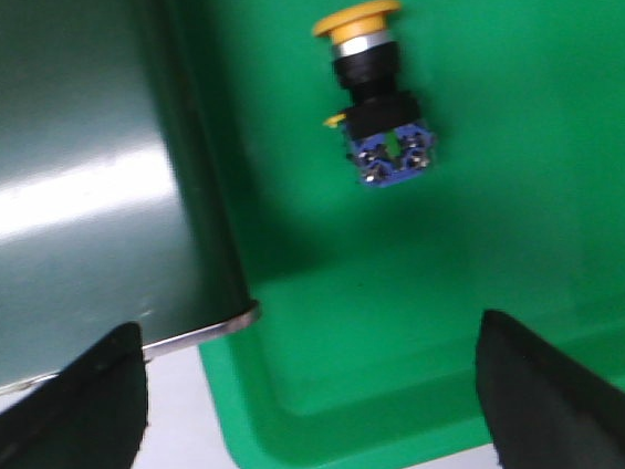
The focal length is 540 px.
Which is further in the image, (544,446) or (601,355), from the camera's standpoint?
(601,355)

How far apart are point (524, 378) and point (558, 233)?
0.639 feet

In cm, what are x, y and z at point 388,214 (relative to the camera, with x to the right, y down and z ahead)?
(3.7, -1.0, 26.0)

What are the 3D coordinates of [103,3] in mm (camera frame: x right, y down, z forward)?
(-71, -79, 183)

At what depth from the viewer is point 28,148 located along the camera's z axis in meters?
0.18

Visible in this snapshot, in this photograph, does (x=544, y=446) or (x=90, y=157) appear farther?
(x=90, y=157)

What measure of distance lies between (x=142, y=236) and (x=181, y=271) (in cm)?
1.9

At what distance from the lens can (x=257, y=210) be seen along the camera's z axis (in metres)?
0.26

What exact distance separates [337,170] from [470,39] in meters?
0.09

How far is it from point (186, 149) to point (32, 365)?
0.09m

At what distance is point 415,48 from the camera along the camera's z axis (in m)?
0.25

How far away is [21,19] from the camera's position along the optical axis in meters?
0.18

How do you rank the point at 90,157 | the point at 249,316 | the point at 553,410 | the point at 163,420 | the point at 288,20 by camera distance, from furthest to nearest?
the point at 163,420, the point at 288,20, the point at 249,316, the point at 90,157, the point at 553,410

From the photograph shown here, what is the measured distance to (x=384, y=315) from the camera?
26.8cm

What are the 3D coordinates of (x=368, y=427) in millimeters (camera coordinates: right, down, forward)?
(27, 91, 261)

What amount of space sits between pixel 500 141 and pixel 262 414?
6.78 inches

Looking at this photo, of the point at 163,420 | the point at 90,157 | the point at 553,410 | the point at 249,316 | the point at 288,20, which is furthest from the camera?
the point at 163,420

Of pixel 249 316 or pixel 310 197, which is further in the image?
pixel 310 197

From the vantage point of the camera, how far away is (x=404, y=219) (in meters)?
0.26

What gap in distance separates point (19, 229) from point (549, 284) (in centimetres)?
23.5

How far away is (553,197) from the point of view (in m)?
0.27

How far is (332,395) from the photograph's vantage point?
27.4 cm

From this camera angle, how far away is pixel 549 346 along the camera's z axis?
0.10 m
